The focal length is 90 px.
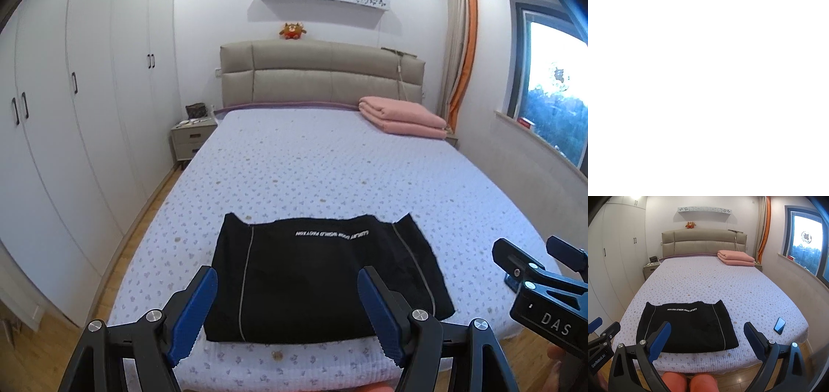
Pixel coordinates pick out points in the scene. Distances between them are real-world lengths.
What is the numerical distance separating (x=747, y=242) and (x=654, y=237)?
7.884 feet

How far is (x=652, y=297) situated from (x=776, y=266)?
2359mm

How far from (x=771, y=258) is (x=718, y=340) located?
229.4cm

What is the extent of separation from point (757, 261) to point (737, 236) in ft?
2.982

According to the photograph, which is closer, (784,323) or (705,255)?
(784,323)

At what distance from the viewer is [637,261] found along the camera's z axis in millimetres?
1529

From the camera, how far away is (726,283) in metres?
1.017

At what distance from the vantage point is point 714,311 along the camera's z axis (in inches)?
25.45

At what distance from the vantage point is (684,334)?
0.482 m

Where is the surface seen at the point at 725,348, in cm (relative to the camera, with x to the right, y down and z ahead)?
(9.2, 27.2, 43.4)

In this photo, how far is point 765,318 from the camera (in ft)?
2.057

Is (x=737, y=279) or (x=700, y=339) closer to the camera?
(x=700, y=339)

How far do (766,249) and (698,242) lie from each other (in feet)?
5.694

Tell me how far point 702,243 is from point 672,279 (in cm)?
125.0

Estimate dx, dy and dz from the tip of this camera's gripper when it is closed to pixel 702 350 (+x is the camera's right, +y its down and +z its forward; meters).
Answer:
(-0.033, 0.237, 0.292)

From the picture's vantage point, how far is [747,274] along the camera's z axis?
1.270 meters

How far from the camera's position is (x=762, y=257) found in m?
2.127

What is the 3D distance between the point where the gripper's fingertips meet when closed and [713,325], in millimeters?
439

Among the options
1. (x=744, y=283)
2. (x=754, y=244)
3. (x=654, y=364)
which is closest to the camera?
(x=654, y=364)

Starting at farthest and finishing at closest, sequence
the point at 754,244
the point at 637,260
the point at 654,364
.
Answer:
1. the point at 754,244
2. the point at 637,260
3. the point at 654,364

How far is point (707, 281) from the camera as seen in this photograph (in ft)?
3.321

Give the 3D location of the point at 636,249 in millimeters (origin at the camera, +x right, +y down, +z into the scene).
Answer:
(-1581, -1051, 1417)

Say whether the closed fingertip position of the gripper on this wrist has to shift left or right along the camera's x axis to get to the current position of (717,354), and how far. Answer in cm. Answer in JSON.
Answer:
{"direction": "right", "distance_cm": 4.8}

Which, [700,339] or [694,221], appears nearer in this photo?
[700,339]

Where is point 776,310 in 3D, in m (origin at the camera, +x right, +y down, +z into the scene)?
(0.647, 0.127, 0.705)

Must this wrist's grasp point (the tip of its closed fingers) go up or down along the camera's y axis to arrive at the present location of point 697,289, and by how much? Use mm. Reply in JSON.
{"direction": "up", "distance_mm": 102}

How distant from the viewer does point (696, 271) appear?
1.229 m
